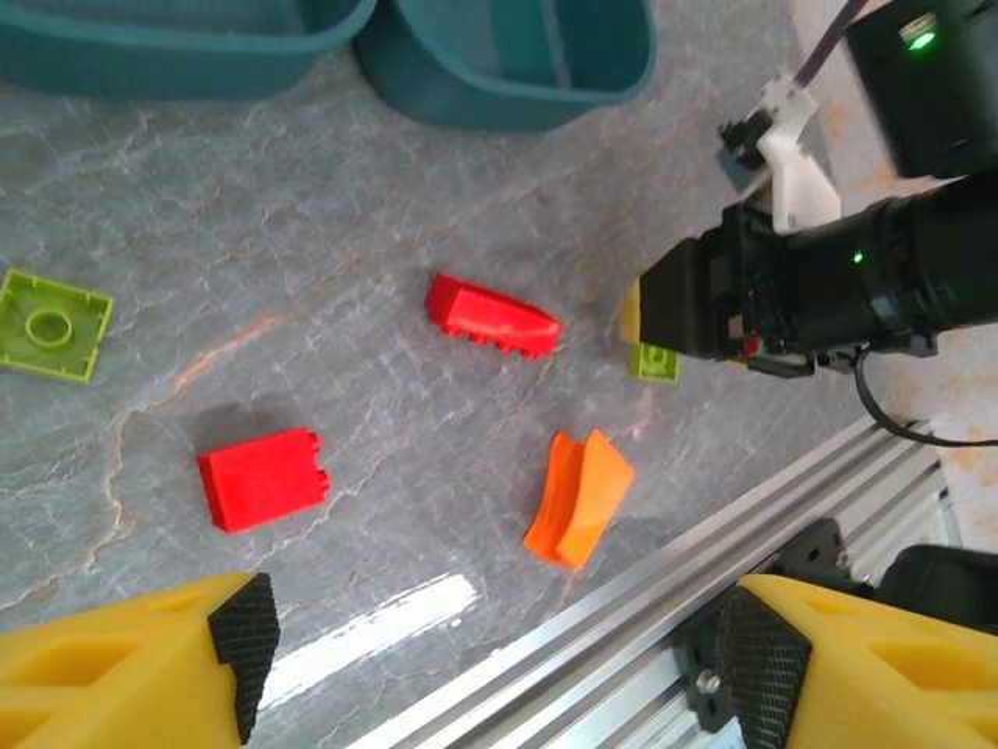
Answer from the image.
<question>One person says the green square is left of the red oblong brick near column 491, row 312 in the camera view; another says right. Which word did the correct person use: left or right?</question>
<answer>Left.</answer>
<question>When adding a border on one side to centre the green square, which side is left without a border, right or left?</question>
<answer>Right.</answer>
